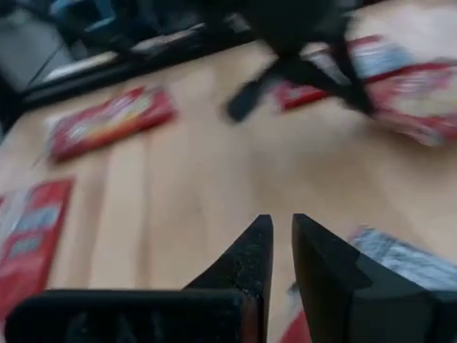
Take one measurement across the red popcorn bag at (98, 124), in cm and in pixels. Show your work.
Physical span ≈ 15.8 cm
Edges: (48, 143), (171, 98)
Apparent span = √((171 - 48)² + (143 - 98)²) = 131 px
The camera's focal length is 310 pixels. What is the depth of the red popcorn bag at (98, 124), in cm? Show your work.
Depth = focal length × physical span / apparent span = 310 × 15.8 / 131 = 37.4 cm
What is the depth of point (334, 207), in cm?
22.6
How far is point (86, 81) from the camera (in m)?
0.49
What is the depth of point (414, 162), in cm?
23.9
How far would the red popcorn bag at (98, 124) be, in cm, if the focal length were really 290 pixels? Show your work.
Depth = focal length × physical span / apparent span = 290 × 15.8 / 131 = 35.0 cm
